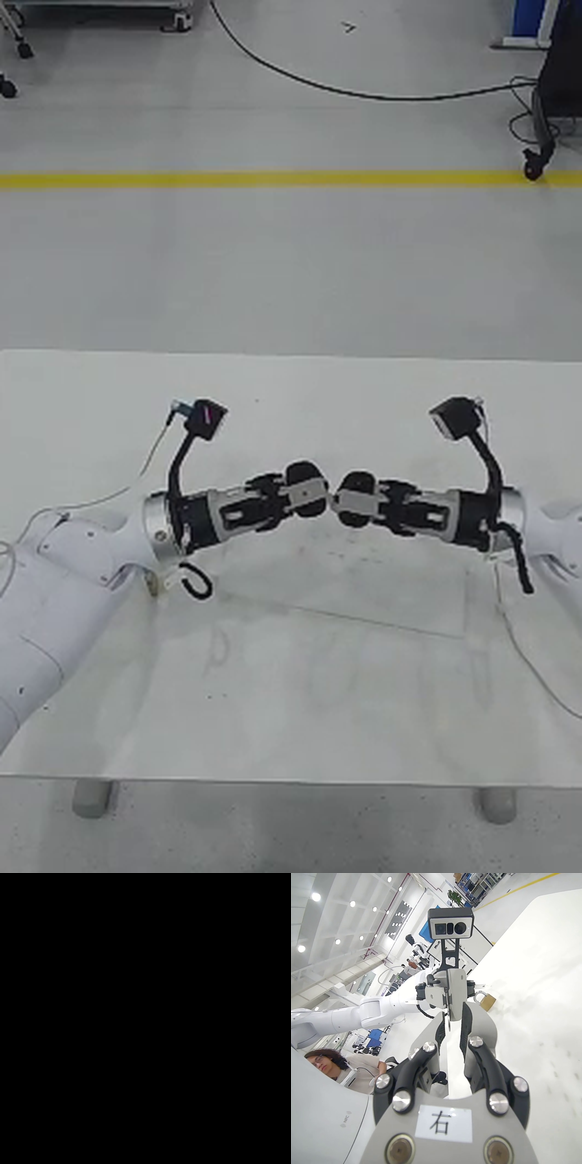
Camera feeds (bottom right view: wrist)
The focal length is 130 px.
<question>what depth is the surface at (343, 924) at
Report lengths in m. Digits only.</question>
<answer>4.055</answer>
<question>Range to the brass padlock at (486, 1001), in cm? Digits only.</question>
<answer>36.3</answer>
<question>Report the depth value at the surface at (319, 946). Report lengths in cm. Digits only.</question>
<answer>377.0</answer>
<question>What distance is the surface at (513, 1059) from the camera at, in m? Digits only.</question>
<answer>0.239</answer>
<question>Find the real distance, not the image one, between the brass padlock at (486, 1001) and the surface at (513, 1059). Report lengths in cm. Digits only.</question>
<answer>17.6</answer>
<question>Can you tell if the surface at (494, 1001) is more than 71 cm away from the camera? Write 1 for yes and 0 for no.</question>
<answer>0</answer>
